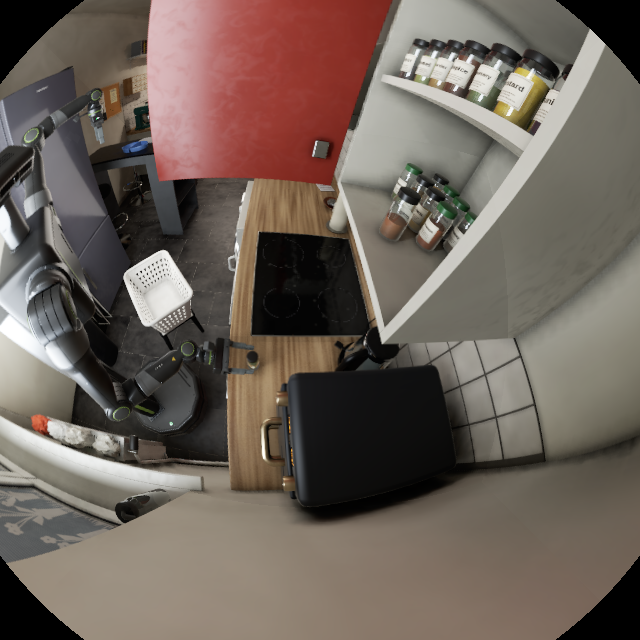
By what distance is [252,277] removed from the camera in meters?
1.011

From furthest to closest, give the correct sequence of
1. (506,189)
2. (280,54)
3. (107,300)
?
(107,300) > (280,54) > (506,189)

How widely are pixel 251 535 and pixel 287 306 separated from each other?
32.05 inches

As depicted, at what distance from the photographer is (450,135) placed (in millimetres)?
358

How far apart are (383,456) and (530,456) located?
12.50 inches

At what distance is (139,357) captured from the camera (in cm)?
151.7

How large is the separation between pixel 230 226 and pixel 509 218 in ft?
8.970

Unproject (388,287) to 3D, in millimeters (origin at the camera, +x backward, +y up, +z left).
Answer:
(-335, 47, -99)

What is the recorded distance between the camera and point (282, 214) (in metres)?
1.276

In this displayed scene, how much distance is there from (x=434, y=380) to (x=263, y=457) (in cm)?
43.1

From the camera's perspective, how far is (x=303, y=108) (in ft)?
1.037

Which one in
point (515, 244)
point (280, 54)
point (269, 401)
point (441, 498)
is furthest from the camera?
point (269, 401)

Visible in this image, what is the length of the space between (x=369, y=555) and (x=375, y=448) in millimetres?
232

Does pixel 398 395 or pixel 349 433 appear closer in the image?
pixel 349 433

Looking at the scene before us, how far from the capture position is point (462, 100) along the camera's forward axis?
0.132 m

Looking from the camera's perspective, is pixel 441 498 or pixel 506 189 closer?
pixel 506 189

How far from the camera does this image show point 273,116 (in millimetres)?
324

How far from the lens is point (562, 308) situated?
0.271 meters

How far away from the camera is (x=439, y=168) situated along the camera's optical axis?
17.24 inches

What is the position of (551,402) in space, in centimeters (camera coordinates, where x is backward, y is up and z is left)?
(-27.6, -15.3, -42.9)

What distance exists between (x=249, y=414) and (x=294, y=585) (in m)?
0.645

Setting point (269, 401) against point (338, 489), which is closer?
point (338, 489)

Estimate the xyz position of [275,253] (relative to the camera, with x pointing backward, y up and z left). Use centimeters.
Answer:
(-110.2, 31.8, 21.3)
